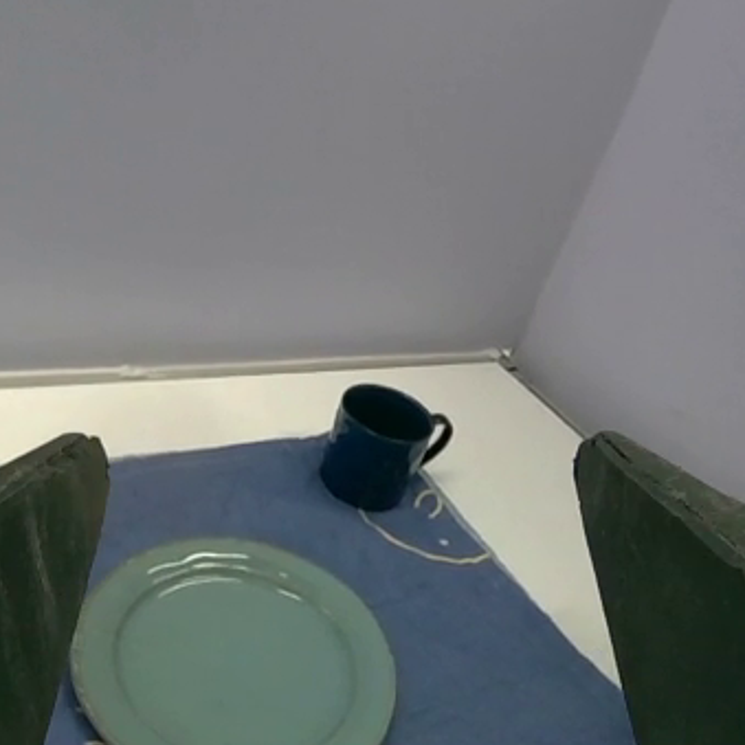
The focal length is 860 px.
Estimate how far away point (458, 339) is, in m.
1.123
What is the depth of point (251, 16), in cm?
73.8
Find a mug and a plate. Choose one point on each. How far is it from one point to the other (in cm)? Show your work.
Mug: pixel (381, 445), depth ~ 74.6 cm
Plate: pixel (231, 669), depth ~ 57.3 cm
Offset in the image plane ~ 16.6 cm
Depth offset = 74.6 - 57.3 = 17.3 cm
Distance = sqrt(offset in the image plane**2 + depth offset**2) = sqrt(16.6**2 + 17.3**2) = 24.0 cm
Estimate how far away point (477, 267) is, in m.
1.064
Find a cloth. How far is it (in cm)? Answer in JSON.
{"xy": [524, 691], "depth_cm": 64.3}
